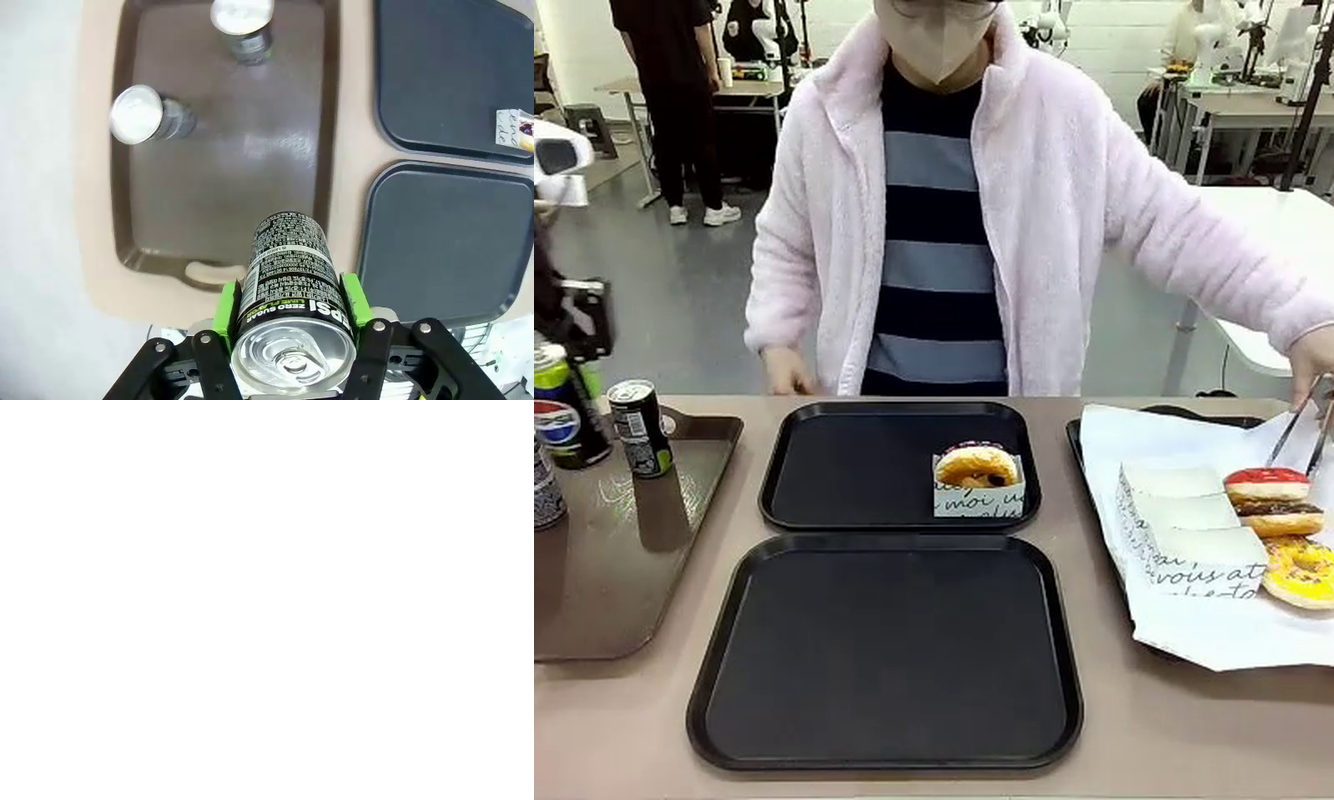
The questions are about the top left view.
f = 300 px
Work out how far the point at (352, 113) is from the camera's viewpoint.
357 millimeters
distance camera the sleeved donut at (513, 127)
314 millimeters
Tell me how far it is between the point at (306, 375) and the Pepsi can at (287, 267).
46 millimeters
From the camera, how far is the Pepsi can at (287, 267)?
127 millimeters
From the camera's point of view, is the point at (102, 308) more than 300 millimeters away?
yes
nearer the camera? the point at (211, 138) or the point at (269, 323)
the point at (269, 323)
